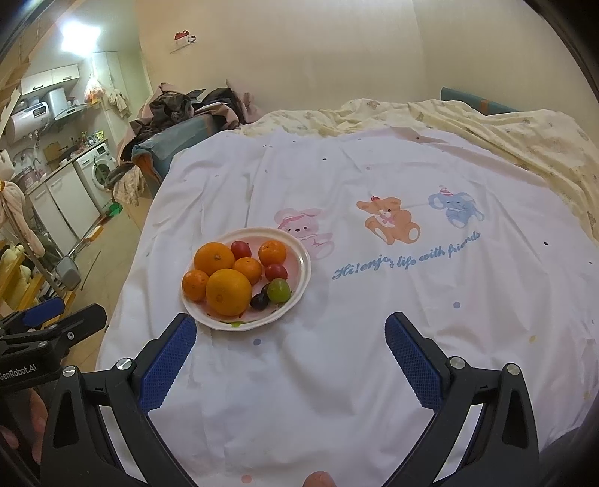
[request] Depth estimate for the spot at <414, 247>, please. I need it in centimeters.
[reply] approximately 33.1 cm
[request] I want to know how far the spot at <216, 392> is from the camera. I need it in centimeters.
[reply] approximately 21.4 cm
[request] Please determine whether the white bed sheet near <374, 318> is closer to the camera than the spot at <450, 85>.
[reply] yes
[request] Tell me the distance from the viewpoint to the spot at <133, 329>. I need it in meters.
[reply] approximately 0.270 m
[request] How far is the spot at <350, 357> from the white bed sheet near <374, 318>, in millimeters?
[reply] approximately 56 mm
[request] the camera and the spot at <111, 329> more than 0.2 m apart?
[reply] yes
